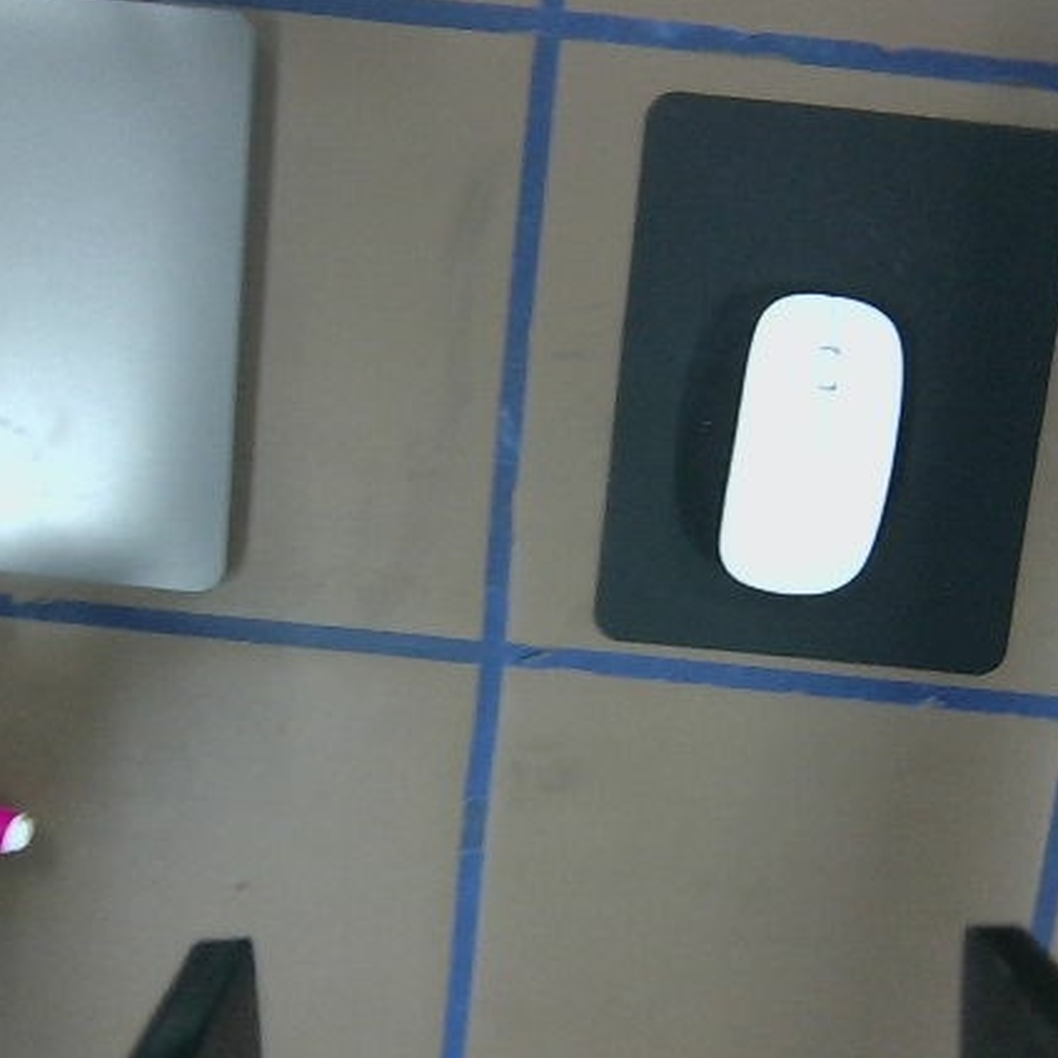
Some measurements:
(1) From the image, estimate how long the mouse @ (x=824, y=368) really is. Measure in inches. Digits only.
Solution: 4.4
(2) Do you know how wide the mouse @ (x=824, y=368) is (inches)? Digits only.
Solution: 2.3
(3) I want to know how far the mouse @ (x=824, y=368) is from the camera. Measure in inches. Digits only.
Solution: 16.5
